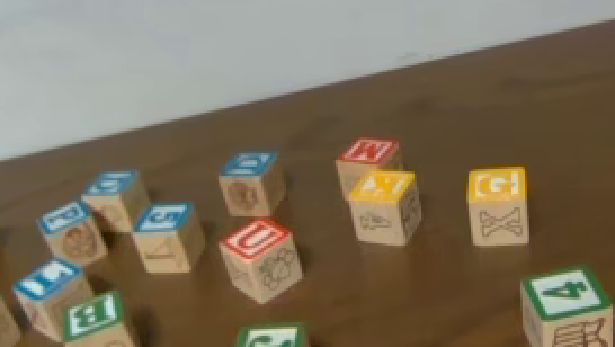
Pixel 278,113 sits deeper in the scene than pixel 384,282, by 22 centimeters.
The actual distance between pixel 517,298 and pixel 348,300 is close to 9 centimeters.
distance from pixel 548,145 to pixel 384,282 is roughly 16 centimeters
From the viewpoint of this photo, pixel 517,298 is 35 centimeters away.
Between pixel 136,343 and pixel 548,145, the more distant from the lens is pixel 548,145.
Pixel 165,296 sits 42 centimeters from the camera.
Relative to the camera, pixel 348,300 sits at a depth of 38 centimeters.
